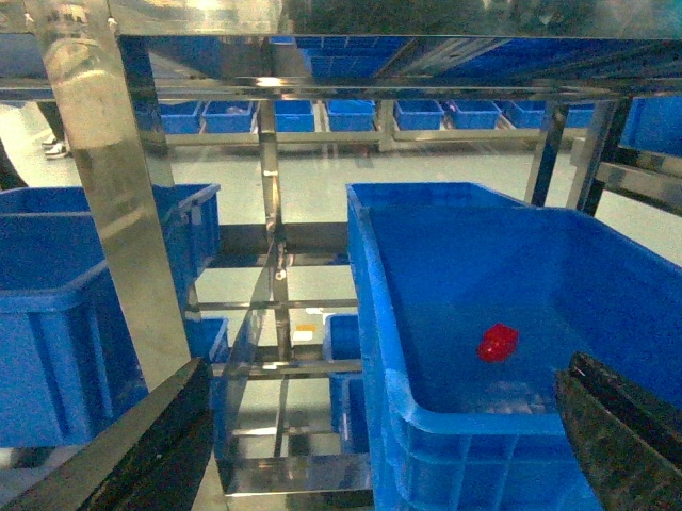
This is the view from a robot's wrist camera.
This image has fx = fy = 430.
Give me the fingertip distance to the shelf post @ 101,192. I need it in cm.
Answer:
Approximately 20.7 centimeters.
